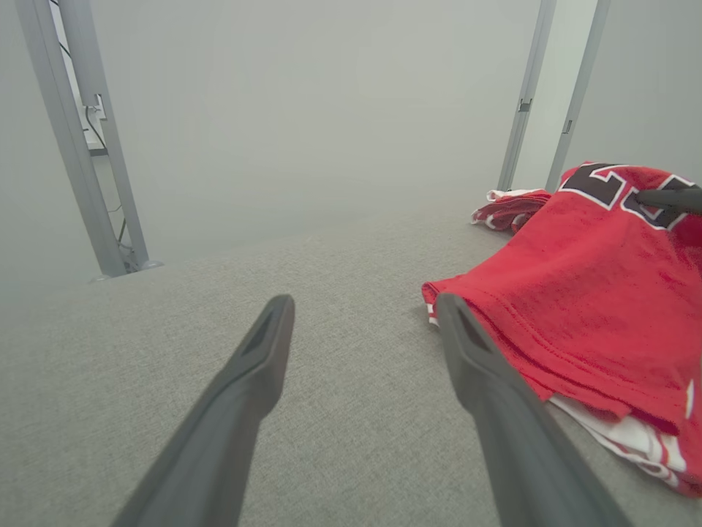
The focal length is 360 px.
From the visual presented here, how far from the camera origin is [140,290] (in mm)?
311

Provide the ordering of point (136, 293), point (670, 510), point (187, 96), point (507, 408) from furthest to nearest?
point (187, 96) > point (136, 293) > point (670, 510) > point (507, 408)

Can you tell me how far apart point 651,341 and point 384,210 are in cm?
69.1

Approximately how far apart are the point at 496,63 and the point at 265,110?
604 millimetres

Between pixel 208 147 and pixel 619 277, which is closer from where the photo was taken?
pixel 619 277

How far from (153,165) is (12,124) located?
16.6 centimetres

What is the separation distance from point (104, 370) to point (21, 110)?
0.428 meters

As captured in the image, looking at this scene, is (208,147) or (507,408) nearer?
(507,408)

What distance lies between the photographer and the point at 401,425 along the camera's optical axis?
188 millimetres

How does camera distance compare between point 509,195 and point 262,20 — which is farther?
point 262,20

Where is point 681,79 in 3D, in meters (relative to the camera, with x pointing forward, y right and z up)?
(0.701, 0.696, 0.391)

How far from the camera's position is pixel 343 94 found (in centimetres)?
69.3

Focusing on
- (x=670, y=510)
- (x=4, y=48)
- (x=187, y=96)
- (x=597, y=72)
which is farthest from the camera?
(x=597, y=72)

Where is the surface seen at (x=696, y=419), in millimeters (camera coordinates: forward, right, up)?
(185, 201, -91)

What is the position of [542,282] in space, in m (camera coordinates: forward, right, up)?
(0.231, 0.128, -0.012)

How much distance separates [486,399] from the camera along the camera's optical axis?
0.231 ft

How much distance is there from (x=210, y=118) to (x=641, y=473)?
0.657m

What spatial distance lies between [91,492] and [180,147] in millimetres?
533

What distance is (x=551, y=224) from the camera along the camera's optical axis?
26.3cm

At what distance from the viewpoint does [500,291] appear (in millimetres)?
231

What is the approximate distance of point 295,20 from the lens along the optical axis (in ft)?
1.957

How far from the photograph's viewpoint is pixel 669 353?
20.2cm

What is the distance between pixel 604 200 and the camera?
25.7 centimetres
